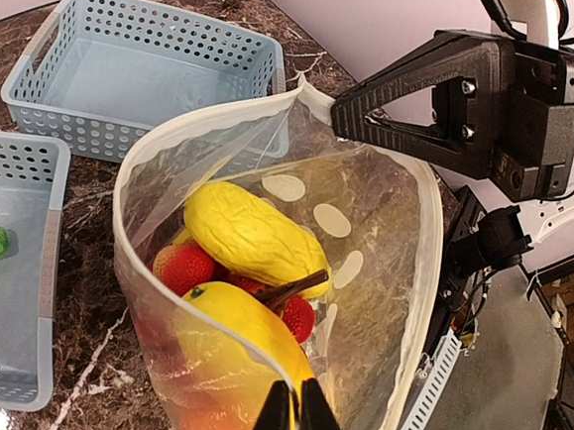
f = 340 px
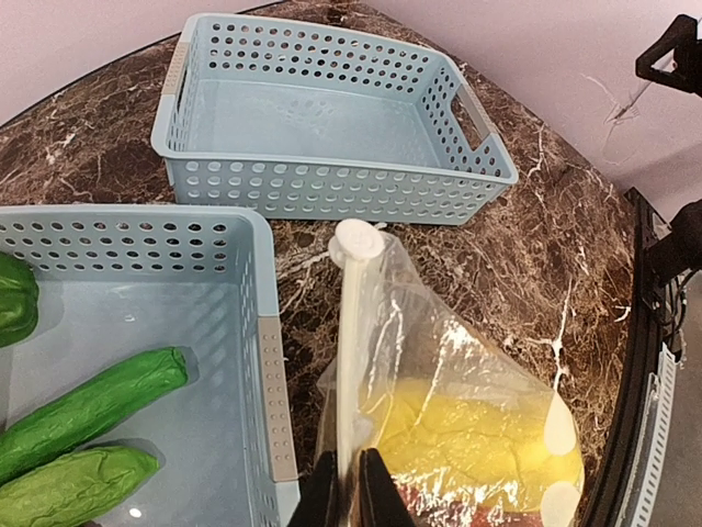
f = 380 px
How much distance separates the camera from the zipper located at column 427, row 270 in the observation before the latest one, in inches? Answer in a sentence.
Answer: The camera is separated from the zipper located at column 427, row 270 in the observation before the latest one by 6.2 inches.
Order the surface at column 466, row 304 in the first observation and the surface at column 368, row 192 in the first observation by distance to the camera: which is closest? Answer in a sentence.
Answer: Comparing how far the surface at column 466, row 304 in the first observation and the surface at column 368, row 192 in the first observation are from the camera, the nearer is the surface at column 368, row 192 in the first observation.
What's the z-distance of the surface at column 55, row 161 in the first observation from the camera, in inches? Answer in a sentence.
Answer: Along the camera's viewing axis, the surface at column 55, row 161 in the first observation is 9.8 inches out.
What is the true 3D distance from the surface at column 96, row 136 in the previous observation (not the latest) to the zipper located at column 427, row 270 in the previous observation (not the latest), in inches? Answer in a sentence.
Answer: The surface at column 96, row 136 in the previous observation (not the latest) and the zipper located at column 427, row 270 in the previous observation (not the latest) sit about 11.8 inches from each other.
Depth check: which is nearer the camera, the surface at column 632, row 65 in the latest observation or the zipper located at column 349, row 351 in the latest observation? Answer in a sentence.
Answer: Comparing how far the surface at column 632, row 65 in the latest observation and the zipper located at column 349, row 351 in the latest observation are from the camera, the nearer is the zipper located at column 349, row 351 in the latest observation.
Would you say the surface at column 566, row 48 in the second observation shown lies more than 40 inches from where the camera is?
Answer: Nope
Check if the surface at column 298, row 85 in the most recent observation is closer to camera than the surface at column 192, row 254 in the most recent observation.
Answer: Nope
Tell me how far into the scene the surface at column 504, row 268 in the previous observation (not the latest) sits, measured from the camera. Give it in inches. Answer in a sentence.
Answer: The depth at the surface at column 504, row 268 in the previous observation (not the latest) is 17.1 inches.
